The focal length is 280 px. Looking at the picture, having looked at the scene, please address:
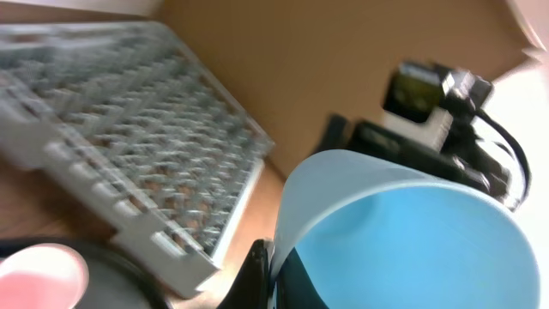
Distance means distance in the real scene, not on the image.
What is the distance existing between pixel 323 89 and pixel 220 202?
40.5cm

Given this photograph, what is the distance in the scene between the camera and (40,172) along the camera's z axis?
0.412m

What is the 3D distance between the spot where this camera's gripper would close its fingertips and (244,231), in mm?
611

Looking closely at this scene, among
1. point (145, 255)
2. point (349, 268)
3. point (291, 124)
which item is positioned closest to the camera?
point (349, 268)

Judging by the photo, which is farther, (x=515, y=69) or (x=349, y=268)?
(x=515, y=69)

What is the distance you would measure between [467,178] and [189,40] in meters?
0.793

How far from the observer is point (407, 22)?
2.098ft

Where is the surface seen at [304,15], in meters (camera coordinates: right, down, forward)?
(0.075, -0.352, 0.699)

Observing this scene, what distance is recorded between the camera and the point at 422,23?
0.631m

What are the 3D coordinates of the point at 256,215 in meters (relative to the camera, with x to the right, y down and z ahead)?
(-0.052, 0.163, 0.755)

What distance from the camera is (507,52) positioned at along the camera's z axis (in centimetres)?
60.6

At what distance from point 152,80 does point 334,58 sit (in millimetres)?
463

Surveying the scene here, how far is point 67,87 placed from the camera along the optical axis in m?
0.498

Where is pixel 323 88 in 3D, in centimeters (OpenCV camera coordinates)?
(13.3, -18.2, 76.3)

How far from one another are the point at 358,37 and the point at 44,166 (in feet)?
2.237

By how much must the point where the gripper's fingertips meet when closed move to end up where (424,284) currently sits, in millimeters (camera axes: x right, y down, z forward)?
(72, 28, 37)

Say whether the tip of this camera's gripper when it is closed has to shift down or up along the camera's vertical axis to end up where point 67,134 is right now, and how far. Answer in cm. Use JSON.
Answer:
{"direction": "up", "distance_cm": 6.2}

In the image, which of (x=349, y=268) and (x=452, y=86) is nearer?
(x=349, y=268)

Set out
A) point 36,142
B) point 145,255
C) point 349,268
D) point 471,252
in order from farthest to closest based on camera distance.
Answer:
1. point 145,255
2. point 36,142
3. point 349,268
4. point 471,252

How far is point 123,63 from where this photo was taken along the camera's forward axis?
618 mm

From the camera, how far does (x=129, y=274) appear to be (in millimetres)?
414

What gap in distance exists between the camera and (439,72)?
0.215m

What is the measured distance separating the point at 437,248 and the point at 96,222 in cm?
47.0

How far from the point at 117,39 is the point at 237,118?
34.9 cm

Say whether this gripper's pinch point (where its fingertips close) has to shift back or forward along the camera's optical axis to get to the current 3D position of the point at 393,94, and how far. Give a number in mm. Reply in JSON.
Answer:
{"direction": "forward", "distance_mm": 142}

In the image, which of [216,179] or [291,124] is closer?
[216,179]

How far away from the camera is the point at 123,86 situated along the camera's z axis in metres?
0.605
